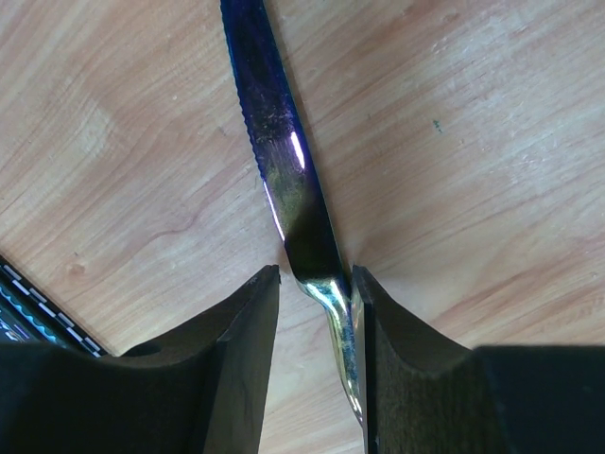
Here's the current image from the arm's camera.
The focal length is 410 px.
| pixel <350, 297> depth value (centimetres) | 15.4 |
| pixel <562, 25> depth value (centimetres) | 10.1 |
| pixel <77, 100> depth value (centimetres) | 14.5 |
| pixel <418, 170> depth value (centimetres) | 12.8 |
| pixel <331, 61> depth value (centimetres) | 11.9 |
